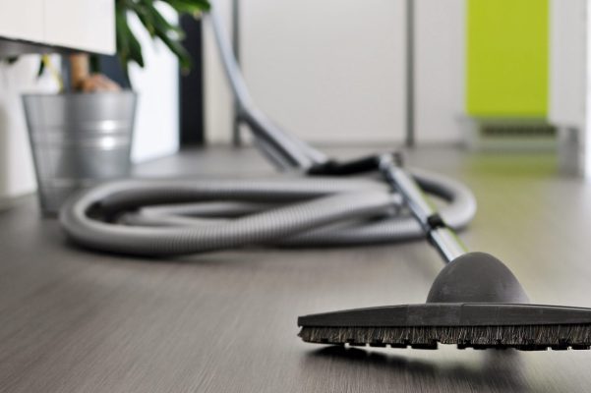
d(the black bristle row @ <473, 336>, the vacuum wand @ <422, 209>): 1.7 ft.
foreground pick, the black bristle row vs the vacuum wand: The black bristle row.
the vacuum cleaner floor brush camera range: 4.7 ft.
